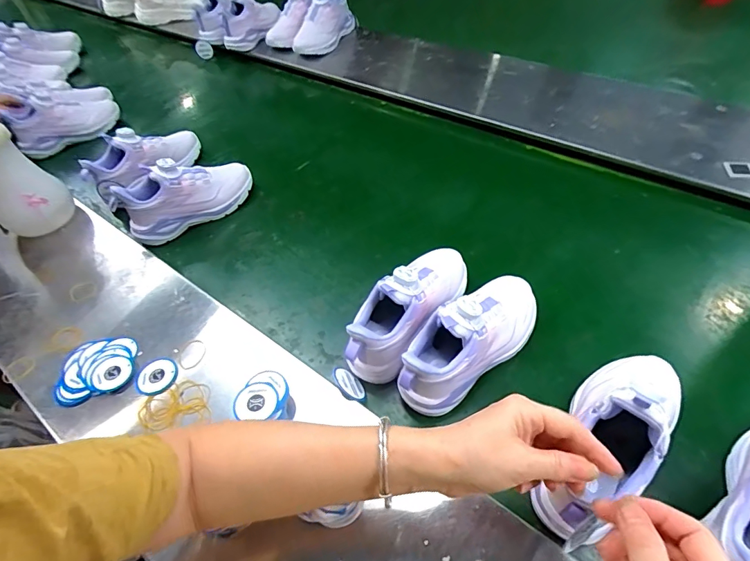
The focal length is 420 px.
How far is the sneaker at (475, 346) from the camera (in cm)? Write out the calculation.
Opposite edges: (401, 397), (529, 284)
Actual size across the line of sight ≈ 19.9 cm
Size in the image = √((529 - 401)² + (397 - 284)²) = 171 px
Distance from the camera = focal length · actual size / size in the image = 420 · 19.9 / 171 = 48.9 cm
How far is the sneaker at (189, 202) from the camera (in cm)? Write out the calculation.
Opposite edges: (129, 225), (250, 171)
Actual size across the line of sight ≈ 22.7 cm
Size in the image = √((250 - 129)² + (225 - 171)²) = 133 px
Distance from the camera = focal length · actual size / size in the image = 420 · 22.7 / 133 = 71.7 cm
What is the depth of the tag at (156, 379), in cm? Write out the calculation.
Opposite edges: (136, 376), (177, 376)
Actual size across the line of sight ≈ 5.0 cm
Size in the image = 177 - 136 = 41 px
Distance from the camera = focal length · actual size / size in the image = 420 · 5.0 / 41 = 51.2 cm
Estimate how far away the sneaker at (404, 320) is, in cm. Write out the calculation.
Opposite edges: (452, 248), (352, 373)
Actual size across the line of sight ≈ 20.3 cm
Size in the image = √((452 - 352)² + (373 - 248)²) = 160 px
Distance from the camera = focal length · actual size / size in the image = 420 · 20.3 / 160 = 53.3 cm
